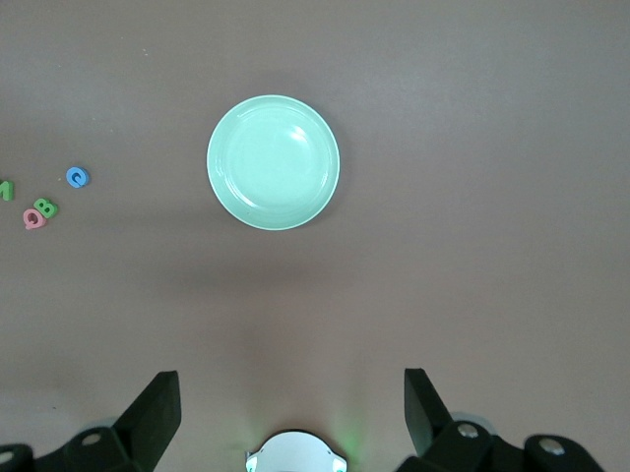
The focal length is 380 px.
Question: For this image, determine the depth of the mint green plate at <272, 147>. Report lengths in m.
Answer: 0.579 m

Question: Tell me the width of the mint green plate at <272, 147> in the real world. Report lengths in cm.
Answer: 19.6 cm

